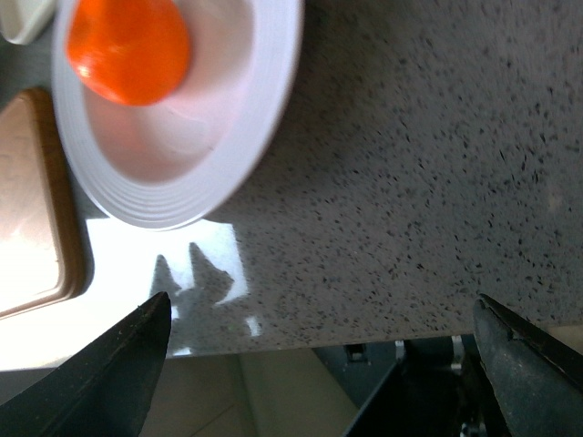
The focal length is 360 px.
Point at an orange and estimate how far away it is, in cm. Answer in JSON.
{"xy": [128, 45], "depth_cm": 19.6}
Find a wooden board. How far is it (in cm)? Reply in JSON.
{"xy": [41, 255], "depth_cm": 35.3}
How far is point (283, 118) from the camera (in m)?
0.21
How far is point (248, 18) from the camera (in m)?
0.21
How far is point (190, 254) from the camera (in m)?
0.26
